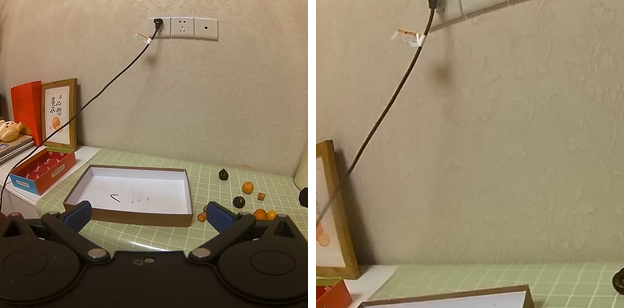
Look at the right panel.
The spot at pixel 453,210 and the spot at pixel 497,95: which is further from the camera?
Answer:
the spot at pixel 453,210
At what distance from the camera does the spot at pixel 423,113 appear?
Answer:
~0.796 m
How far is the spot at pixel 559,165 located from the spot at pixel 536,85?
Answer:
~0.148 m
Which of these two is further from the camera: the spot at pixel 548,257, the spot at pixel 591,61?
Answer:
the spot at pixel 548,257
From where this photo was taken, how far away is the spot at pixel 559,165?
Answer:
~0.673 m
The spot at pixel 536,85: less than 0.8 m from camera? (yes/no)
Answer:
yes
